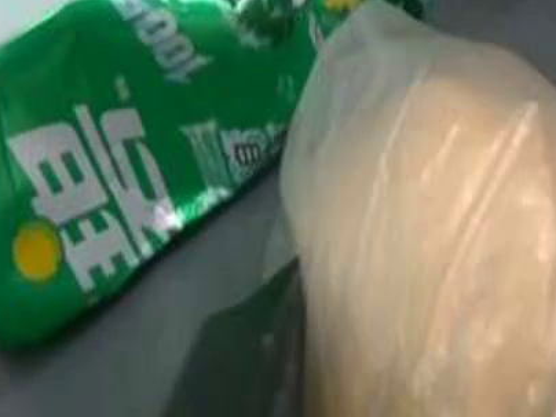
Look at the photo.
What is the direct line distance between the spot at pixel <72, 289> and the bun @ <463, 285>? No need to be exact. Approximately 12 centimeters.
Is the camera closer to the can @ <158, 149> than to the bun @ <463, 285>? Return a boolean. False
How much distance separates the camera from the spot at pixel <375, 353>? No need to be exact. Approximately 10 centimeters.
